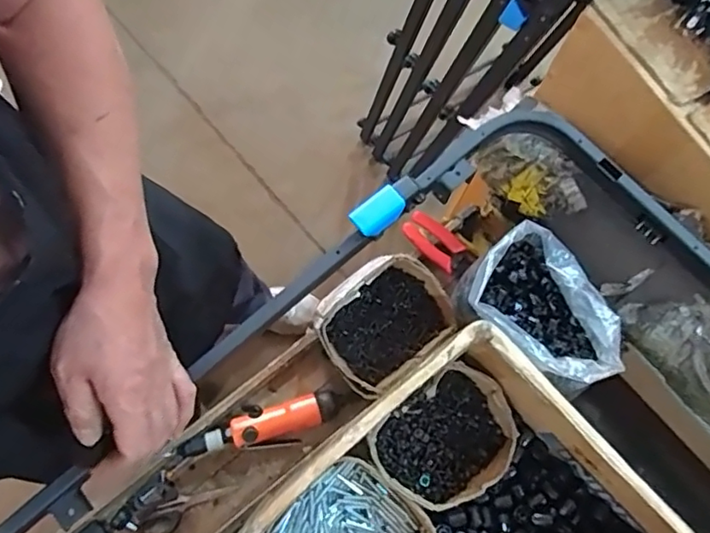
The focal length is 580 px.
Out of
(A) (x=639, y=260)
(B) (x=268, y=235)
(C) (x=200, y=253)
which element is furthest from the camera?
(B) (x=268, y=235)

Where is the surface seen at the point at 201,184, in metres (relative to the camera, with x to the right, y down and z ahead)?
(-0.419, -0.223, 1.596)

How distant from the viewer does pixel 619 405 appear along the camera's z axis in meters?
0.850

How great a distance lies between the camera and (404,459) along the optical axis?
2.262 feet

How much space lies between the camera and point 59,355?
0.445 metres

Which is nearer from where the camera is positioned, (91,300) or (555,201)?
(91,300)

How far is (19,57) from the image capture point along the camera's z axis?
0.431 m

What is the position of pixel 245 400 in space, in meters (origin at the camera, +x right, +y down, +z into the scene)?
(-0.149, 0.182, 0.794)

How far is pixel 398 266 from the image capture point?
0.785 meters

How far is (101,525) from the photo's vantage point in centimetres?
74.8

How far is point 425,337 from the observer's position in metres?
0.789

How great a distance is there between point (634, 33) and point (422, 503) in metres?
0.582

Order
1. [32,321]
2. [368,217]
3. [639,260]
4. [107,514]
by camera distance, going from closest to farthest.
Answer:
[32,321]
[368,217]
[639,260]
[107,514]

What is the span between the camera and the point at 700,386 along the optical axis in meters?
0.630

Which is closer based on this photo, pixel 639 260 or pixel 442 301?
pixel 639 260

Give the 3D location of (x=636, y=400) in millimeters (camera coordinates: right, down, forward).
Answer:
(408, 194, 848)

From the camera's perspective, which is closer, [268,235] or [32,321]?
[32,321]

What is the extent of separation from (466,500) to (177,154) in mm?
1247

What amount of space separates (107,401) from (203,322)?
1.912 ft

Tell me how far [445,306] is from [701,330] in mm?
292

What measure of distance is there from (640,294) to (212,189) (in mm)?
1207

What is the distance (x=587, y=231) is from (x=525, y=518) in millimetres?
345

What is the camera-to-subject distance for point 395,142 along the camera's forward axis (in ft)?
5.074
